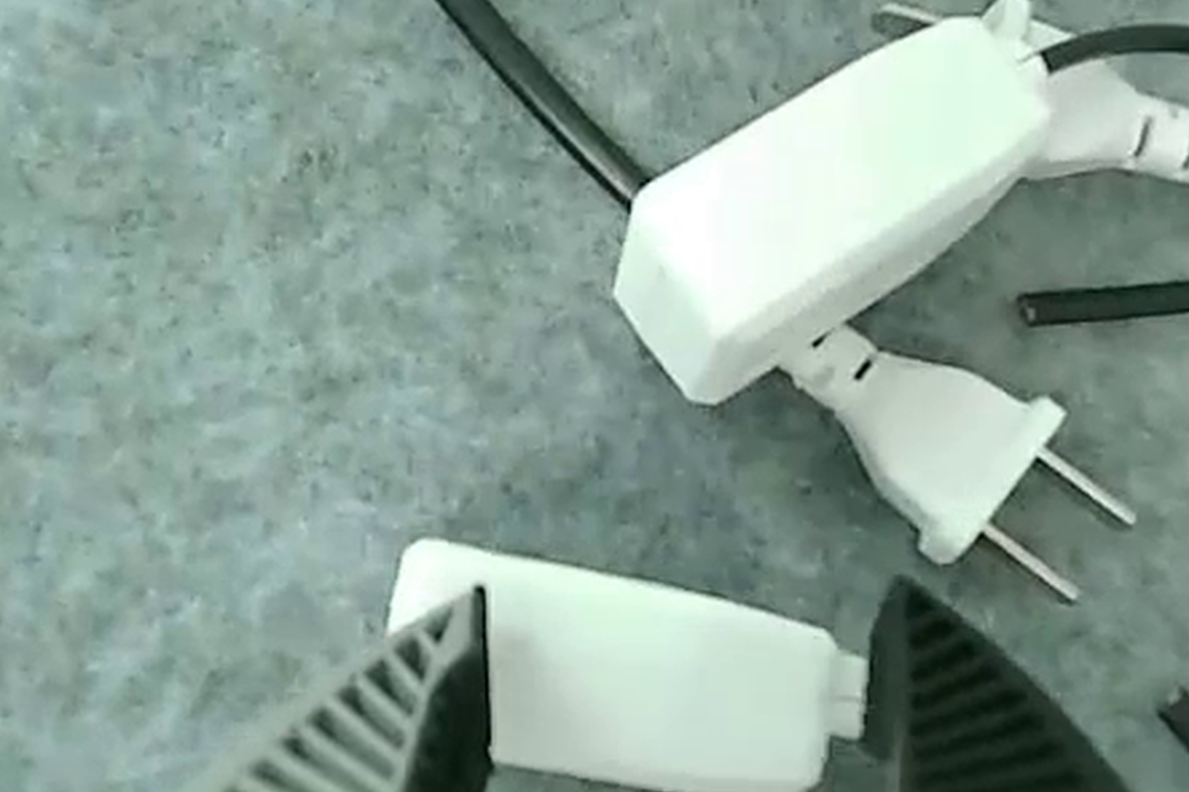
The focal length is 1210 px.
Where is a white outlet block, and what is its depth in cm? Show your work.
Pixel: (634, 696)
Edge pixels: (603, 779), (642, 582)
Size in the image = √((642 − 603)² + (779 − 582)²) = 201 px
Actual size ≈ 2.1 cm
Distance from the camera = focal length × actual size / size in the image = 1210 × 2.1 / 201 = 12.6 cm
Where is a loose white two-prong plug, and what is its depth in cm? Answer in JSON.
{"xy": [956, 455], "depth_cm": 15.5}
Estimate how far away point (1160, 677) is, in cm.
16.9
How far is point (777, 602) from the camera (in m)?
0.162
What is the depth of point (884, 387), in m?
0.159
